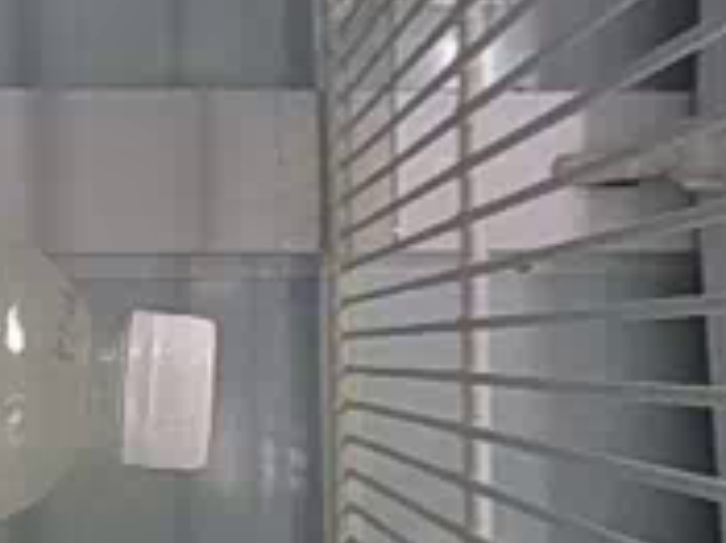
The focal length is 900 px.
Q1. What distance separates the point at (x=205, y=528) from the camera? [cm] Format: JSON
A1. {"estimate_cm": 46.0}

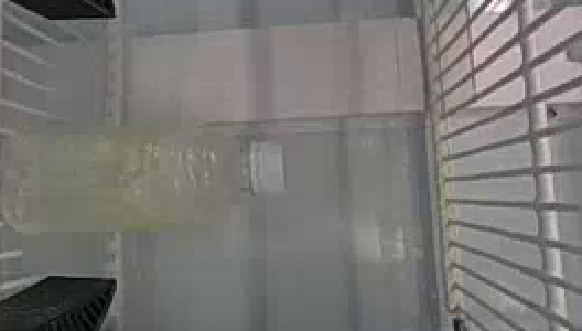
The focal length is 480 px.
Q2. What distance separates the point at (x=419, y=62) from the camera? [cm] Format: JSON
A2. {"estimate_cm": 40.8}

